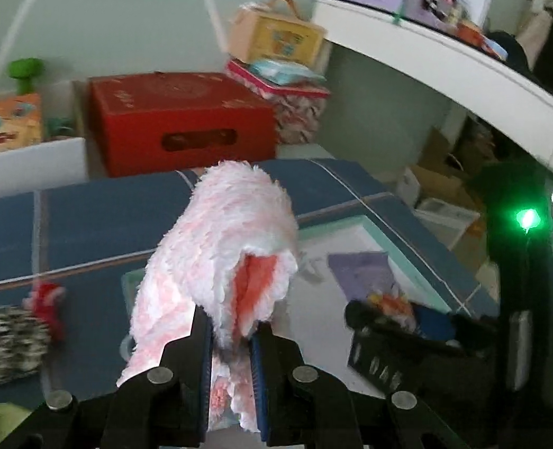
<question>From the white shelf @ (466, 73), how far is the spot at (273, 354) in inches?</question>
<answer>24.1</answer>
<question>Tell me how far it is between the red box @ (180, 120) and the spot at (28, 174). Report lengths in inches.</question>
<answer>10.3</answer>
<question>Quick one: depth of the small red toy @ (48, 298) in inches?</question>
<answer>8.2</answer>
<question>Please compare the red box @ (180, 120) and the spot at (52, 211) and say which is nearer to the camera.</question>
<answer>spot at (52, 211)</answer>
<question>How far from the camera would you say the white shelf @ (466, 73) is in inches?</question>
<answer>18.7</answer>
<question>I'd like the distance from the camera to the spot at (172, 108). Report lengths in inches.</question>
<answer>19.5</answer>
